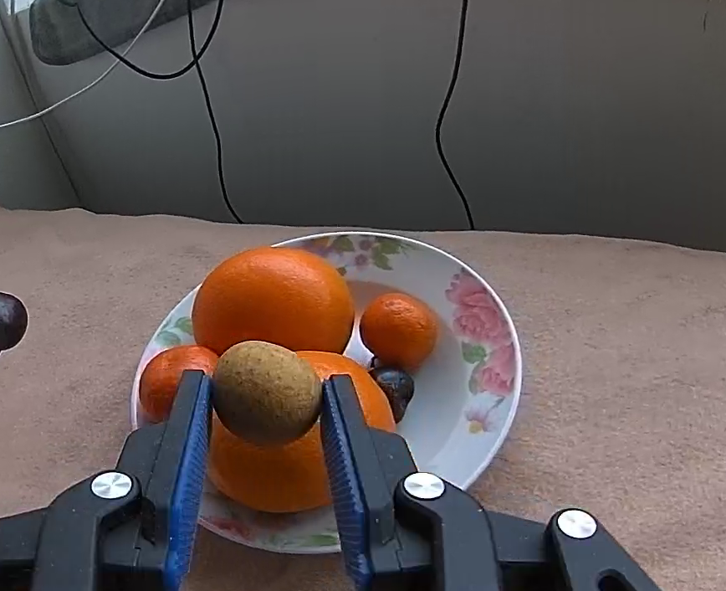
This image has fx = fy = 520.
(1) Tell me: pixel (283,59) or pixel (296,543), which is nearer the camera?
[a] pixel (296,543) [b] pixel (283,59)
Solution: a
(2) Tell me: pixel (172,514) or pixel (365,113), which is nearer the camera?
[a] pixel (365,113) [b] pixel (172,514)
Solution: b
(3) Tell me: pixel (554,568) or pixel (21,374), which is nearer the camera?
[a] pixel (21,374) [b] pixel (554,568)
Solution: b
